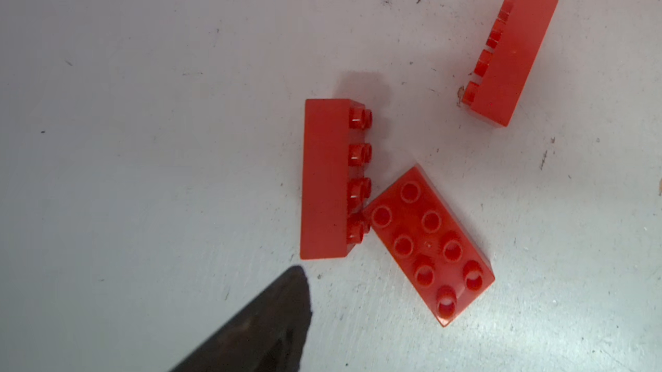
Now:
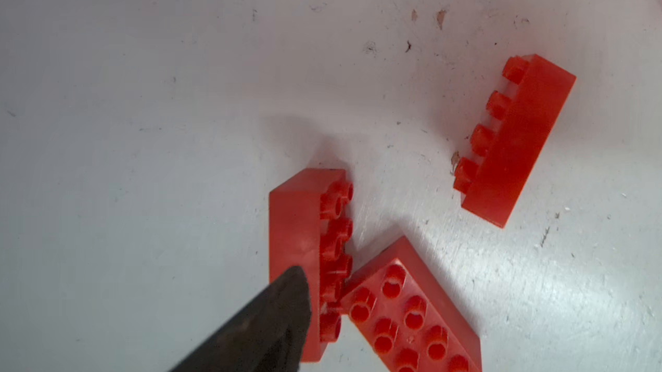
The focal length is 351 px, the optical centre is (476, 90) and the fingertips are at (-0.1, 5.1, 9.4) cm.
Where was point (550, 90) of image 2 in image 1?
[537, 10]
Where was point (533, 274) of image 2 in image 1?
[536, 196]
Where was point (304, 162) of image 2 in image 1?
[330, 95]
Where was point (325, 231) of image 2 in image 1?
[353, 139]
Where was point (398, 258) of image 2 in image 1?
[414, 179]
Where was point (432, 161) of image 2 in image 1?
[440, 95]
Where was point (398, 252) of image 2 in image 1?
[413, 174]
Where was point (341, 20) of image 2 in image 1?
out of view
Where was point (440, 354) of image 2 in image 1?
[455, 255]
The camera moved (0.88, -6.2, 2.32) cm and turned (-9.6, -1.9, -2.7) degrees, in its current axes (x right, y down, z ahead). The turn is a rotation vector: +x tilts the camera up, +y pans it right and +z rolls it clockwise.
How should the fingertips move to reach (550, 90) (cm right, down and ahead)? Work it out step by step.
In image 1: (537, 10)
Lens distortion: small
Corrected for the turn = (537, 10) rotated by (9.6, 1.9, 2.7) degrees = (558, -52)
Disparity in y = -52 - 90 = -142 px
Pixels from centre = -52 - 90 = -142 px
Depth = (focal length * move down - pixels from centre * move ahead) / disparity = (351 * (-6.2) - (-142) * 2.32) / (-142) = (-2176.2 - (-329.44)) / (-142) = -1846.76 / (-142) = 13.0 cm
Right of the camera = (x - centre x) * depth / focal length = (550 - 476) * 13.0 / 351 = 2.7 cm
Down from the camera = (y - centre y) * depth / focal length = (90 - 90) * 13.0 / 351 = 0.0 cm
Offset = (right, down, depth) - fingertips = (2.7, 0.0, 13.0) - (-0.1, 5.1, 9.4) = (2.8, -5.1, 3.6) cm
Between the fingers? no
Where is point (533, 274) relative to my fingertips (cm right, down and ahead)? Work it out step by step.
In image 1: (536, 196)
Lens distortion: small
Corrected for the turn = (536, 196) rotated by (9.6, 1.9, 2.7) degrees = (542, 138)
Disparity in y = 138 - 274 = -136 px
Pixels from centre = 138 - 90 = 48 px
Depth = (focal length * move down - pixels from centre * move ahead) / disparity = (351 * (-6.2) - 48 * 2.32) / (-136) = (-2176.2 - 111.36) / (-136) = -2287.56 / (-136) = 16.8 cm
Right of the camera ≈ 2.7 cm
Down from the camera ≈ 8.3 cm
Offset = (right, down, depth) - fingertips = (2.7, 8.3, 16.8) - (-0.1, 5.1, 9.4) = (2.8, 3.2, 7.4) cm
Between the fingers? no
